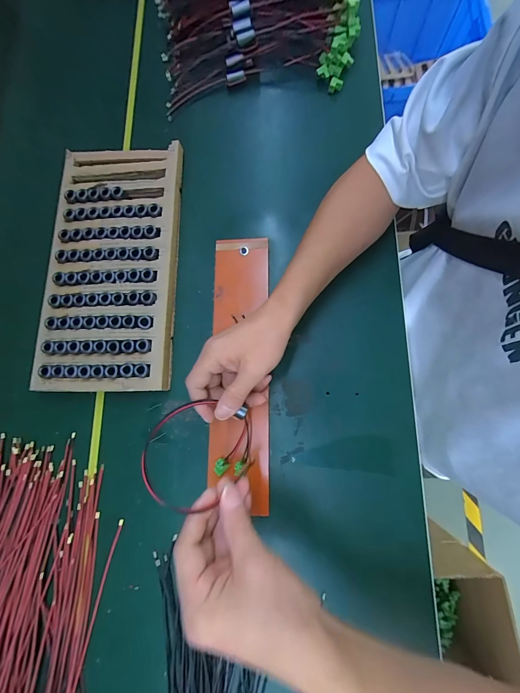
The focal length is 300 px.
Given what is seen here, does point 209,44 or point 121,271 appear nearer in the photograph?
point 121,271

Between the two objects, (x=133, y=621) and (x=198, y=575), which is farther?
(x=133, y=621)

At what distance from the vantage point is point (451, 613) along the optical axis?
81.8 centimetres

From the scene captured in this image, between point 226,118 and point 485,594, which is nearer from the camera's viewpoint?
point 226,118

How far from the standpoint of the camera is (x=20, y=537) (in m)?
0.350

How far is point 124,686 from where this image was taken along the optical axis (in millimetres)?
321

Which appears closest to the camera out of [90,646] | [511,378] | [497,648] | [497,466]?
[511,378]

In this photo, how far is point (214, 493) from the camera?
0.256m

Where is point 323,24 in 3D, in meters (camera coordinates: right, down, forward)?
(0.093, -0.477, 0.441)

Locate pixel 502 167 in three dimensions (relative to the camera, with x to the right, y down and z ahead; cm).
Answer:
(18.1, -13.4, 22.3)

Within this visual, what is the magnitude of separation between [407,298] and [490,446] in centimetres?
20.7

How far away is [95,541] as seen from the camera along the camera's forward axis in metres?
0.353

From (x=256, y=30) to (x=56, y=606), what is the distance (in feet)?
2.644

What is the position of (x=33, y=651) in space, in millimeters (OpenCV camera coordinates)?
(-252, 340, 332)

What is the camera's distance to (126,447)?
37.6 cm

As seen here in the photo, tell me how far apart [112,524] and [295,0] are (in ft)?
2.498

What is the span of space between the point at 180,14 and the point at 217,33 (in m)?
0.067

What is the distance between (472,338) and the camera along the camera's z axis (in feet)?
0.831

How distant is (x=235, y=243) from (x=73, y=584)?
45.7cm

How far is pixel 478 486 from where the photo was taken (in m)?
0.253

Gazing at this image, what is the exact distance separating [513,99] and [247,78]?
1.329 ft

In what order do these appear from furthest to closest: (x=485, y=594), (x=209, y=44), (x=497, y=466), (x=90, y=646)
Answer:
(x=485, y=594) > (x=209, y=44) > (x=90, y=646) > (x=497, y=466)

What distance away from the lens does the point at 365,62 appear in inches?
18.02
